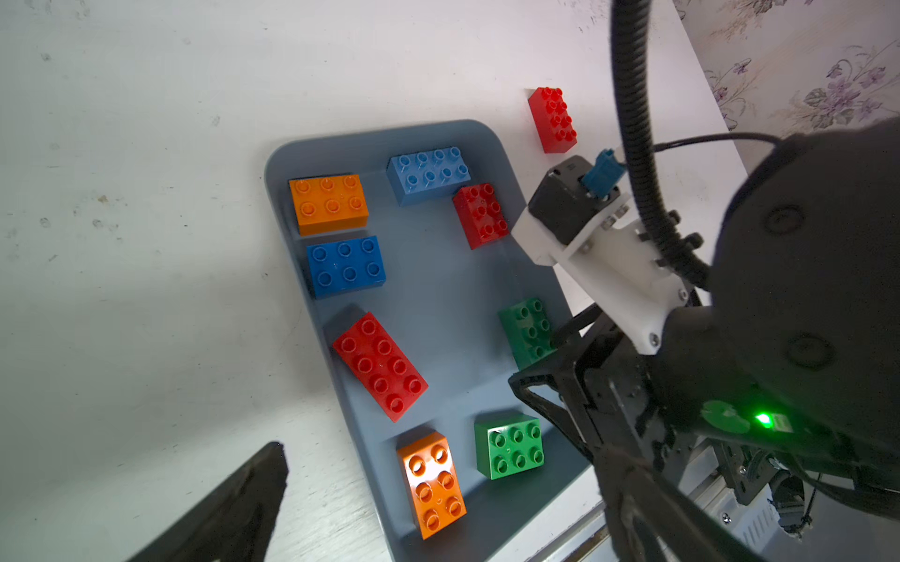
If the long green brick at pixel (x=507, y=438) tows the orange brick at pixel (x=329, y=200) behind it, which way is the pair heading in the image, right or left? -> right
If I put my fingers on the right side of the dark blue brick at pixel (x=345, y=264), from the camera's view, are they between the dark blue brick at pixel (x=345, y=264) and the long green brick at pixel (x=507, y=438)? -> yes
